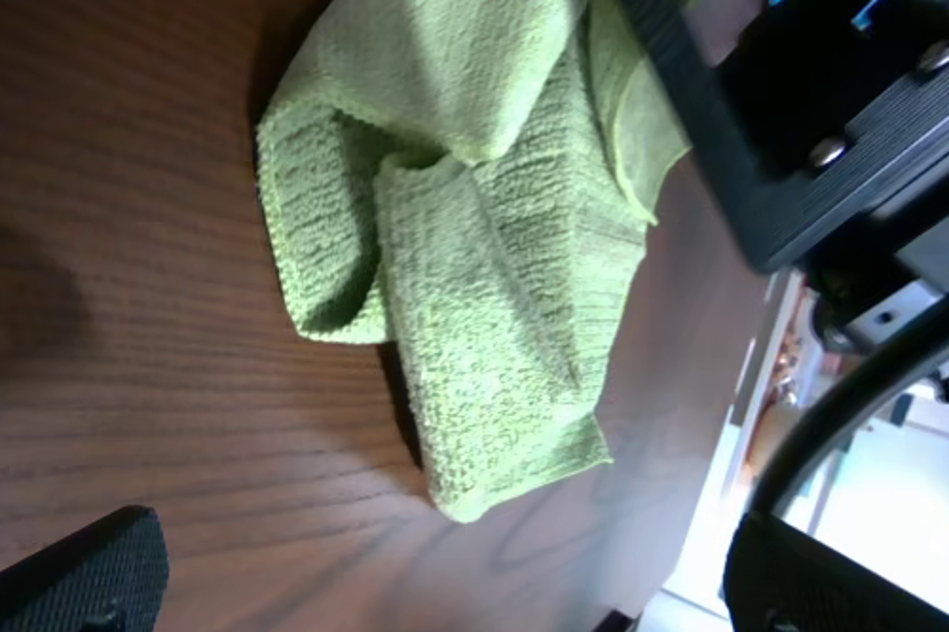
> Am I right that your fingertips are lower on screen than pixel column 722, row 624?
No.
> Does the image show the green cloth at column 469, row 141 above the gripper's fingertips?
Yes.
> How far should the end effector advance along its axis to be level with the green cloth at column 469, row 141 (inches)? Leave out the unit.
3.5
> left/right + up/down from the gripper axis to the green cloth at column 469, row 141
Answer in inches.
right: 0.3, then up: 1.8
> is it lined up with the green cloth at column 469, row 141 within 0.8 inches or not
No.
